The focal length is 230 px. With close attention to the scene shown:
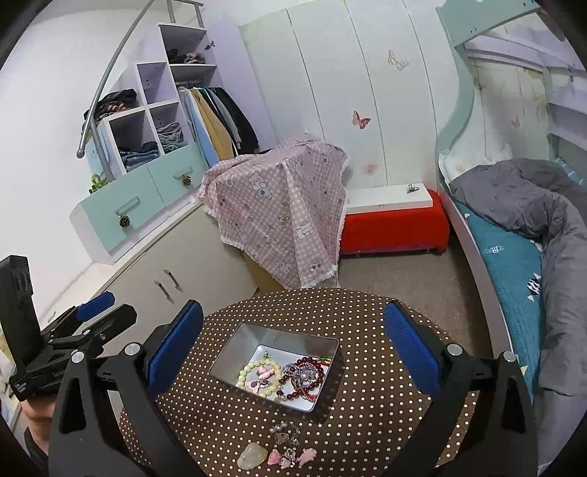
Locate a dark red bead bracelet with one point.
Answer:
[305, 374]

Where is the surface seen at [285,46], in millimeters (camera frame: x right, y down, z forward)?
(-42, -1298, 1119)

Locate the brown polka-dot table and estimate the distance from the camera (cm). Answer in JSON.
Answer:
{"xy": [367, 415], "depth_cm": 19.5}

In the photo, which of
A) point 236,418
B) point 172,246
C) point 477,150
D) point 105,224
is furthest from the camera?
point 477,150

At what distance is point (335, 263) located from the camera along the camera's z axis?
4.078 feet

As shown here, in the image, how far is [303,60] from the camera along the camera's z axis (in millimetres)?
1159

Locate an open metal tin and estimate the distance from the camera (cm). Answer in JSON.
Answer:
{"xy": [242, 343], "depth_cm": 29.5}

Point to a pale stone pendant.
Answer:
(251,456)

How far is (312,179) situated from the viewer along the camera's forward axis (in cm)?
109.2

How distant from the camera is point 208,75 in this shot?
4.188 feet

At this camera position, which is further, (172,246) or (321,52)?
(321,52)

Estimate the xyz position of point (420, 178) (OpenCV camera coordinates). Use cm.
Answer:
(89.5, -42.9, 136.8)

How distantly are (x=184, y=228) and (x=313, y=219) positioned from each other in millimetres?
586

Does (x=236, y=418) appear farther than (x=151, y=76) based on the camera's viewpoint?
No

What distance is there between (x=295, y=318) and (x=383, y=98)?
142.8 centimetres

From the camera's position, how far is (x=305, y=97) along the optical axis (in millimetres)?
1314

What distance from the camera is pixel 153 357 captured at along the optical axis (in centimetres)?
6.2

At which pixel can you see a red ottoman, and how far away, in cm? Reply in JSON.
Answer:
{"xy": [393, 231], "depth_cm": 129.0}

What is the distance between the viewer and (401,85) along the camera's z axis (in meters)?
1.068

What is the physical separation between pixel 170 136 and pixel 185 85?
1.764 feet

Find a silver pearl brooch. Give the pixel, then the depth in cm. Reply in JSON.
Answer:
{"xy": [284, 433], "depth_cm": 19.7}

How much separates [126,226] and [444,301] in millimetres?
1558

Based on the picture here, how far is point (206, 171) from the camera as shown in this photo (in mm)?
1179
